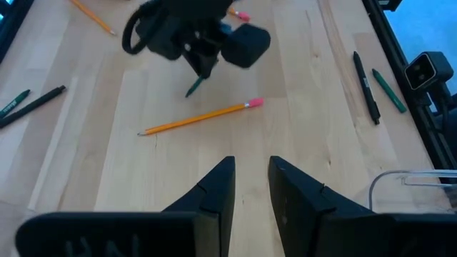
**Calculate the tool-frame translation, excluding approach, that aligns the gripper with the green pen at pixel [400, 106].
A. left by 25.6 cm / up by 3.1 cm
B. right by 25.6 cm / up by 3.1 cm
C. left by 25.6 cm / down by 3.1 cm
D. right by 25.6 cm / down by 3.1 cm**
D

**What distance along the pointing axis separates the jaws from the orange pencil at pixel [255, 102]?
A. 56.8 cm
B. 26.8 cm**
B

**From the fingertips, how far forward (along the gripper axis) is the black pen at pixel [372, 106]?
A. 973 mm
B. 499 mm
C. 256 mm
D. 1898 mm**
C

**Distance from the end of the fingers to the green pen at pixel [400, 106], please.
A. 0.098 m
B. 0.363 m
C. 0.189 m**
B

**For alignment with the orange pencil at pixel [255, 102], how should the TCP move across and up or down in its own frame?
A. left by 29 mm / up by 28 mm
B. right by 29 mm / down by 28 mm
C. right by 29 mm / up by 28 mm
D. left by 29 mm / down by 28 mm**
B

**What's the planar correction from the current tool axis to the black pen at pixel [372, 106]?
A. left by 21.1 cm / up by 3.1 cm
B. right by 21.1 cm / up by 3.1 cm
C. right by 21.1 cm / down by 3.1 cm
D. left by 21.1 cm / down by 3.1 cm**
C

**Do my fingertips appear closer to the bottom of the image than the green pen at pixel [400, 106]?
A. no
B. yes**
B

